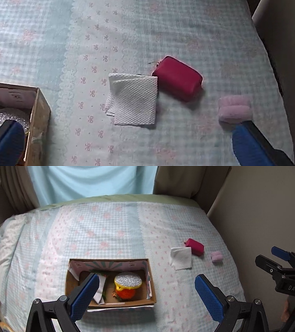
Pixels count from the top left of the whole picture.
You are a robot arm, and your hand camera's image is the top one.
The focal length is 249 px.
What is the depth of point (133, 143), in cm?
48.3
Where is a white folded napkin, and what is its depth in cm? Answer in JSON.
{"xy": [134, 98], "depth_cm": 51.0}
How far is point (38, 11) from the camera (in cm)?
68.2
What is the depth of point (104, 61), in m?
0.594
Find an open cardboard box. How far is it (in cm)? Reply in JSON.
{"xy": [41, 112], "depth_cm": 45.2}
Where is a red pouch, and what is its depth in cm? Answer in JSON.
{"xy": [178, 78], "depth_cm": 52.8}
